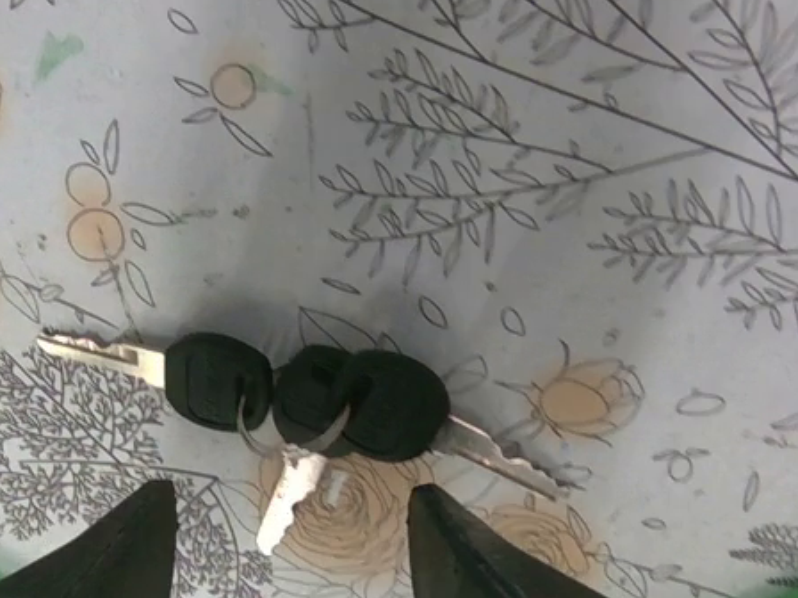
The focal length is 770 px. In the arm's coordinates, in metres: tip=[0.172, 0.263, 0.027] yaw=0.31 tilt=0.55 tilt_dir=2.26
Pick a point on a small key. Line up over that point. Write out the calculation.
Small key: pixel (212, 372)
Spot straight below the gripper: (313, 458)
Offset right in the picture ≈ -0.020 m
Offset up in the picture ≈ 0.021 m
Picture right, in the arm's axes = (cos(yaw), sin(yaw)) = (cos(0.31), sin(0.31)) = (0.952, 0.305)
Picture up, in the arm's axes = (-sin(yaw), cos(yaw)) = (-0.305, 0.952)
Move = offset right × picture right + offset up × picture up = -0.020 × (0.952, 0.305) + 0.021 × (-0.305, 0.952) = (-0.025, 0.014) m
Goal = tip + move = (0.172, 0.263) + (-0.025, 0.014) = (0.147, 0.277) m
Length of the move = √((-0.025)² + 0.014²) = 0.029 m
Lined up already (within 0.02 m)? 0.029 ≥ 0.02, so no
